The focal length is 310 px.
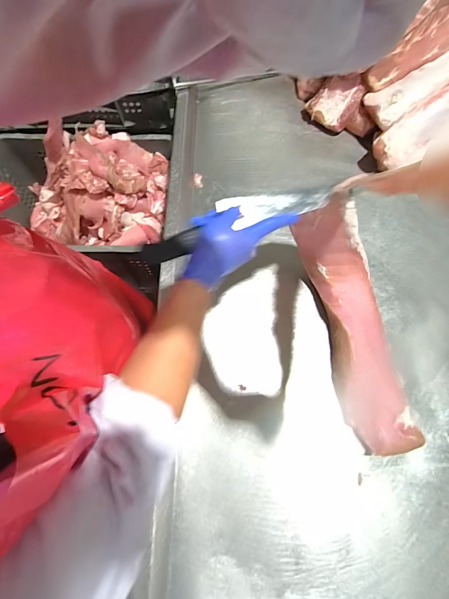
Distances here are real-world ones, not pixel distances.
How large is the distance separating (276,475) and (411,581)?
23.5 centimetres

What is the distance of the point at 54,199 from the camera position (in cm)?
92.1

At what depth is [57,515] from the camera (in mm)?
229

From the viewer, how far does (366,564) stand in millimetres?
475

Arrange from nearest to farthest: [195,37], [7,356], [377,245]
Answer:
[195,37] < [7,356] < [377,245]

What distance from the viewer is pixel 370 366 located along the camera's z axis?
1.744 feet

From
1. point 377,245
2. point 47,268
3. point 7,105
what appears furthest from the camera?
point 377,245

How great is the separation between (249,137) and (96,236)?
1.668 feet

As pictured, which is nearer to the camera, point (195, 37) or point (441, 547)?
point (195, 37)

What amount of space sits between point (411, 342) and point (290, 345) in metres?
0.23

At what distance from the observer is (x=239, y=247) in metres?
0.41

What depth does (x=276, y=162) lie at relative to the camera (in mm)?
743

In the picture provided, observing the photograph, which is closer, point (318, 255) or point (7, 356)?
point (7, 356)

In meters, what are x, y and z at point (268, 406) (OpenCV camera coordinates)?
(0.076, 0.187, 0.544)

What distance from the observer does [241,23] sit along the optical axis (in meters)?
0.10

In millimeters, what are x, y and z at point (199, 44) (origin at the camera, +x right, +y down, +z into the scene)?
(-10, -105, 128)

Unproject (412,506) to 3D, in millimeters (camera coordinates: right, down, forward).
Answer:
(301, 332, 501)

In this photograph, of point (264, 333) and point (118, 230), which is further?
point (118, 230)

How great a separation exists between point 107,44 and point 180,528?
1.932 feet

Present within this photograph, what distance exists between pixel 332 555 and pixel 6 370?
0.53 metres

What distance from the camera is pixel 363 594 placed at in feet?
1.51

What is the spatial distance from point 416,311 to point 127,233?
72.3 centimetres

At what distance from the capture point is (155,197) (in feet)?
2.83
